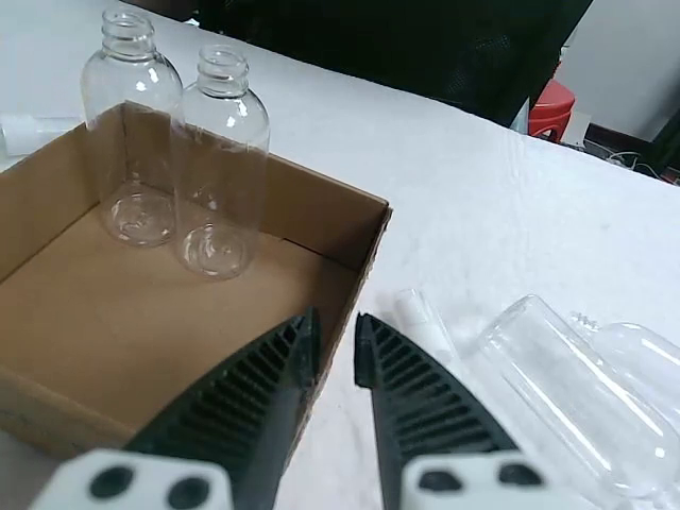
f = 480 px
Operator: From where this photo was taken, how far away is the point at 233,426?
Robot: 0.086 m from the camera.
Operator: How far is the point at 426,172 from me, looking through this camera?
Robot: Roughly 0.371 m from the viewpoint.
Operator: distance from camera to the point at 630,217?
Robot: 0.392 m or so.
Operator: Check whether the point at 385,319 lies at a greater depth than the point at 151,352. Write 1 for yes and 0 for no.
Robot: 1
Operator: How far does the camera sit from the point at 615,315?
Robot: The point at 615,315 sits about 0.309 m away.
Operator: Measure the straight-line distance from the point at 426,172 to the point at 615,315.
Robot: It's about 0.164 m.
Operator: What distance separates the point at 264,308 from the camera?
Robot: Close to 0.251 m.
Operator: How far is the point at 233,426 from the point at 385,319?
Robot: Looks like 0.182 m.
